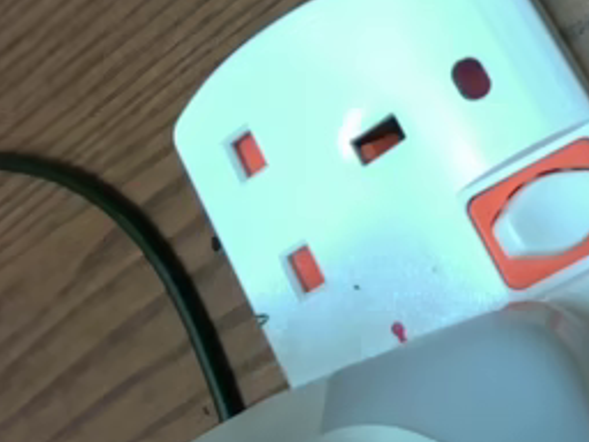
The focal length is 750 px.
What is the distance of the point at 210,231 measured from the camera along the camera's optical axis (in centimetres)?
16.6

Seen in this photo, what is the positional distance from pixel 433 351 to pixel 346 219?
0.125 ft

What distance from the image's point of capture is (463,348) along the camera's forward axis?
82 mm

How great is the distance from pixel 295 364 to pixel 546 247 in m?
0.046

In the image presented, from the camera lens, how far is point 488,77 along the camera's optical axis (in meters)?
0.109

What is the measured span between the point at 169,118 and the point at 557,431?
12.0 cm

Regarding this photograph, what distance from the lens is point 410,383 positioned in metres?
0.082

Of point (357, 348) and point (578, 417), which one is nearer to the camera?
point (578, 417)

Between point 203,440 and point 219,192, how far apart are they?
0.045 metres

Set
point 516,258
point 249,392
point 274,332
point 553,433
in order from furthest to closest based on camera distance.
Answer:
1. point 249,392
2. point 274,332
3. point 516,258
4. point 553,433

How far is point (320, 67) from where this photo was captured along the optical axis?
0.121 meters

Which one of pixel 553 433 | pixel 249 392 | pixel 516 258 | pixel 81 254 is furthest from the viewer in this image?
pixel 81 254

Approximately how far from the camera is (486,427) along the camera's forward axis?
76mm

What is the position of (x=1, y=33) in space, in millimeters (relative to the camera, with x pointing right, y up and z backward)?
(-73, 47, -199)

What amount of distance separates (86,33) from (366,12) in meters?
0.091

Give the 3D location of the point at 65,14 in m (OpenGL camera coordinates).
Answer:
(-0.054, 0.049, -0.187)

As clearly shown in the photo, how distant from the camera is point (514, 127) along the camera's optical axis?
0.107m

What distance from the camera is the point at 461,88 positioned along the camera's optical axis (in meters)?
0.110

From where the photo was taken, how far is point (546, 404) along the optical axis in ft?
0.245

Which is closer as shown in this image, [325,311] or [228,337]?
[325,311]

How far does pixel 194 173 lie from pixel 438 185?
0.046 meters

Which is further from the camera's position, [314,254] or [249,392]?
[249,392]

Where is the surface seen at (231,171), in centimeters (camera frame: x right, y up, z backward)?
(-1.0, 0.8, -13.1)
